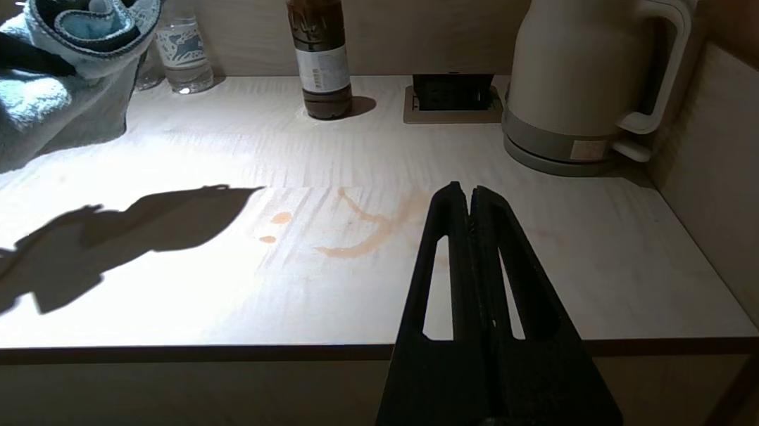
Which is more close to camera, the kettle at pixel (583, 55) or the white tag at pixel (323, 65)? kettle
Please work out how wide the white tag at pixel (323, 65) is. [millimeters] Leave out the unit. 60
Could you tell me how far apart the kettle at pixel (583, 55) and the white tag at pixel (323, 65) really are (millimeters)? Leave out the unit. 309
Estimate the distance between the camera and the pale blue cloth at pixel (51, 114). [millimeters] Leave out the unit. 326
